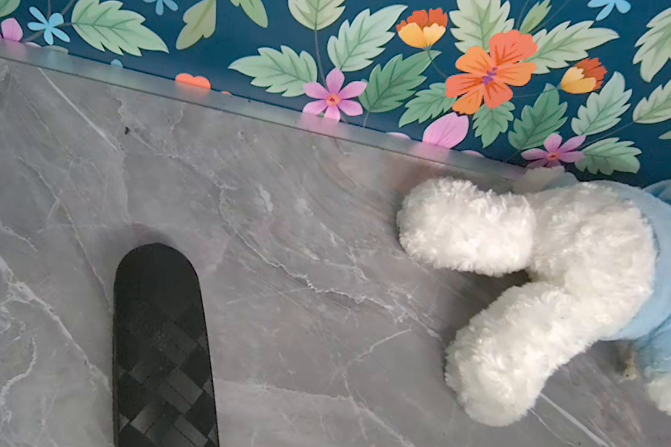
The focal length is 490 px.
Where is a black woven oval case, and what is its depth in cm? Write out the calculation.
Location: (162, 377)
Opposite edges: (112, 389), (212, 382)
Span in pixels = sqrt((212 - 112)^2 + (389 - 382)^2) = 100 px
Physical span ≈ 5.8 cm
Distance = focal length * physical span / span in pixels = 490 * 5.8 / 100 = 28.4 cm
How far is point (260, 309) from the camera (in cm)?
37.0
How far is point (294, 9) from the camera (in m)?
0.380
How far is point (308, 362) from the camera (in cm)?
36.2
